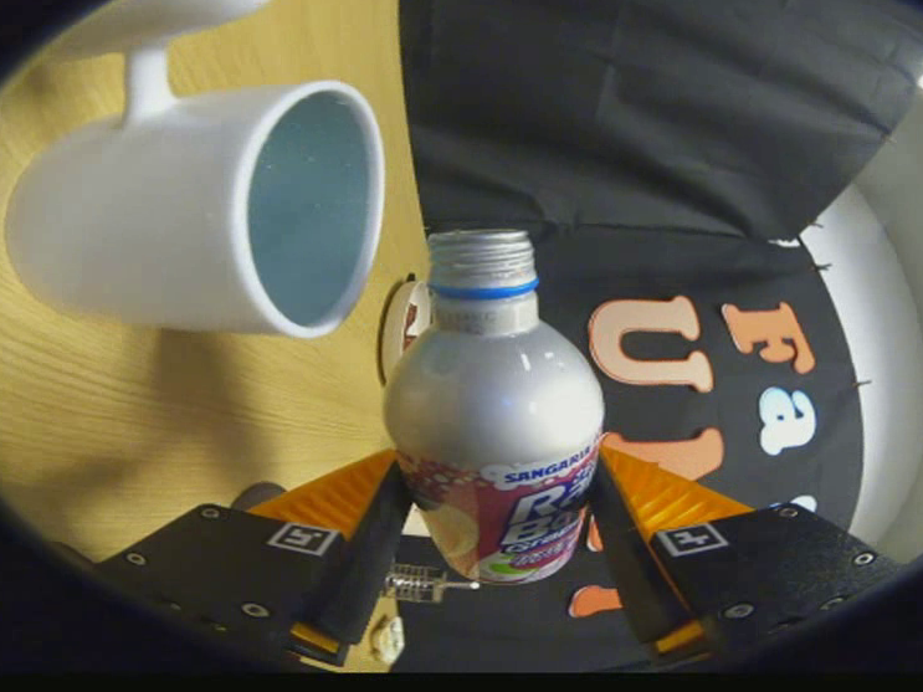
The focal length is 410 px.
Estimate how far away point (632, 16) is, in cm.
48.2
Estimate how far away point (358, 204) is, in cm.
10.6
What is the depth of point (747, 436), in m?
0.809
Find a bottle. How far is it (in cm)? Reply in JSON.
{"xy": [493, 390], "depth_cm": 9.5}
